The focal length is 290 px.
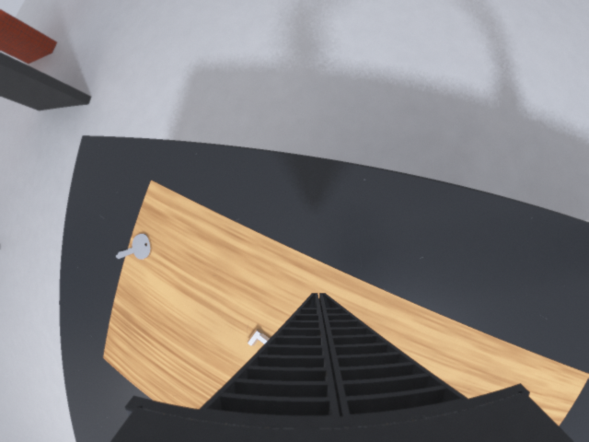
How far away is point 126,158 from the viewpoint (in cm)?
28.9

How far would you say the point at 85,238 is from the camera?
30.0cm

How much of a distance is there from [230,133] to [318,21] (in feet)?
1.801

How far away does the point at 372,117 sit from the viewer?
852 millimetres

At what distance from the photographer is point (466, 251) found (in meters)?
0.211

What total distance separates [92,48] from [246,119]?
4.110ft

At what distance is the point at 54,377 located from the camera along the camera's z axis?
1.155m

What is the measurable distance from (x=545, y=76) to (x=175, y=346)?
135.4cm

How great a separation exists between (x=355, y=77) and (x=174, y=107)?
2.274 ft

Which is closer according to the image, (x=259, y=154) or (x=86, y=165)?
(x=259, y=154)

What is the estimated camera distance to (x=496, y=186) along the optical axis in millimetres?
756

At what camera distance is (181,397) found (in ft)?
0.852

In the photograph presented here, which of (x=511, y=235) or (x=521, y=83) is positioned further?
(x=521, y=83)

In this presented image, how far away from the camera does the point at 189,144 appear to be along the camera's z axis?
0.887 ft

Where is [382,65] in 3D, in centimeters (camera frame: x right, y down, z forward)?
(29.7, -52.4, 85.1)

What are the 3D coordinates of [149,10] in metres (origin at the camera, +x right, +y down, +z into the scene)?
(-0.768, -1.114, 1.111)
